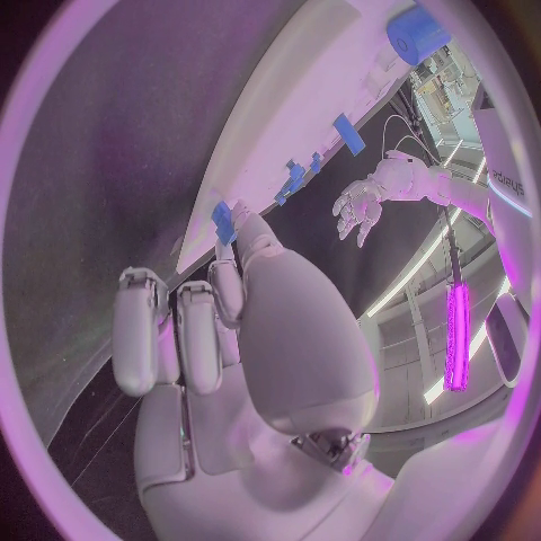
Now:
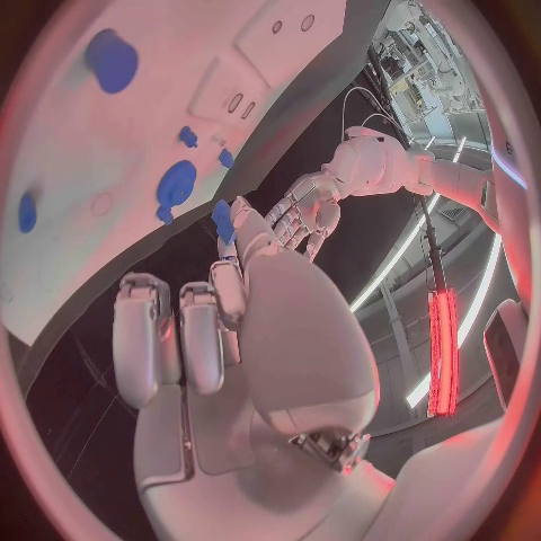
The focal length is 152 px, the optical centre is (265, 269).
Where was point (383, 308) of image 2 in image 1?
[407, 310]
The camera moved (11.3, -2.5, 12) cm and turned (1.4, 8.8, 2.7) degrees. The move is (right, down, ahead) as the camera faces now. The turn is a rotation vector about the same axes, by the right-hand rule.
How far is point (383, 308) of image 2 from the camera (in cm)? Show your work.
In image 1: (407, 310)
Lens distortion: too large to triangulate
Depth by eye ~ 236.8 cm
